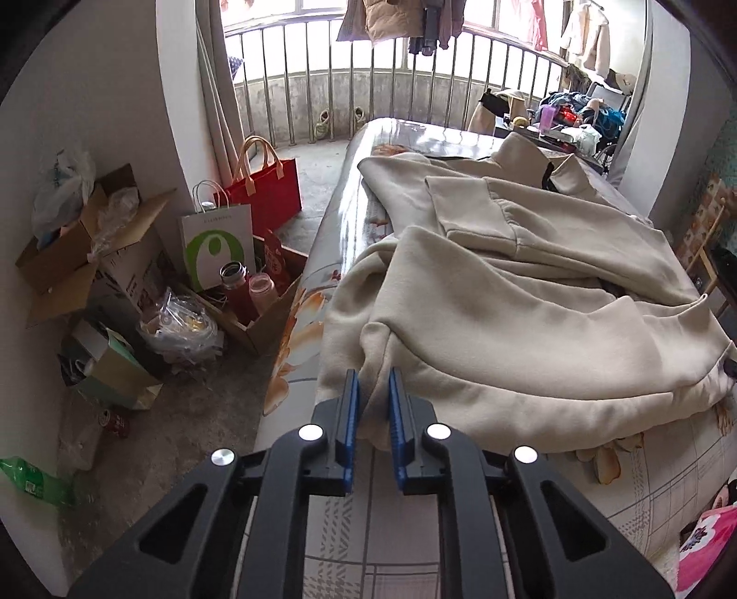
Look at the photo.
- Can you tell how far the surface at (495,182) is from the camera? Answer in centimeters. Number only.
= 26.0
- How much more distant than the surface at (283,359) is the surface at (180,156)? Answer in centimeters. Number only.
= 39.9
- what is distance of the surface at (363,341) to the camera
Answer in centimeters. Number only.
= 12.6
